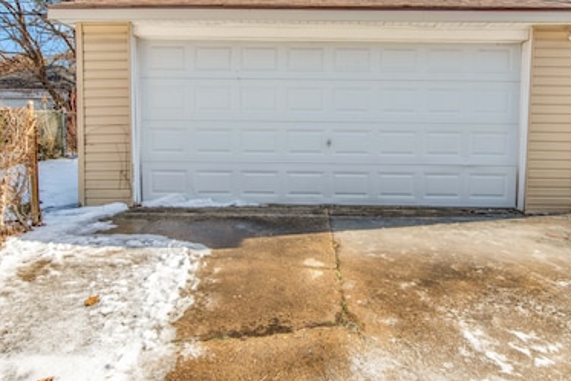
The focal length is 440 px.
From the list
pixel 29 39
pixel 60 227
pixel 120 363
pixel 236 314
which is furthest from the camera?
pixel 29 39

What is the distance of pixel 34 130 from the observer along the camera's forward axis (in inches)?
184

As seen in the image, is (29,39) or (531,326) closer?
(531,326)

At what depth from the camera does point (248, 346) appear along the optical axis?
2533 millimetres

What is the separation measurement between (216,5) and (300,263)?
3.07 m

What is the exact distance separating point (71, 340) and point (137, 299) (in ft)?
1.78

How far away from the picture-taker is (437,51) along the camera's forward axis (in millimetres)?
5221

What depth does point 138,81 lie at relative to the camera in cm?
554

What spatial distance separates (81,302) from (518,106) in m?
5.10

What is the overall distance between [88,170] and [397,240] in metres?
3.91

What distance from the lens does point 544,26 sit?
4830mm

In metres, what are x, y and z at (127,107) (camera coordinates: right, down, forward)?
(-1.94, -1.05, 5.53)

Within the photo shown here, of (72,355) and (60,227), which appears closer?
(72,355)

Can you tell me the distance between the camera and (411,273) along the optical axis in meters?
3.54

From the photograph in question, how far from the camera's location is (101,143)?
223 inches

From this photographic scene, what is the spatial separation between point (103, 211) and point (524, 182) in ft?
17.1

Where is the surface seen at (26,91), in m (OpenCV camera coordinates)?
(-9.78, -3.89, 17.23)

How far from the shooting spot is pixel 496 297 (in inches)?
121

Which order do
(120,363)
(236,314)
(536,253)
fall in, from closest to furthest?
(120,363) < (236,314) < (536,253)

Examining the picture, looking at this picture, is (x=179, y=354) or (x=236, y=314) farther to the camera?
(x=236, y=314)

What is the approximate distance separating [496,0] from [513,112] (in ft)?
4.61

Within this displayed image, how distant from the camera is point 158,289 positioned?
3.27 meters

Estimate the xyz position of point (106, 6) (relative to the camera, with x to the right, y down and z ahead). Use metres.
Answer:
(-2.04, -2.12, 4.99)
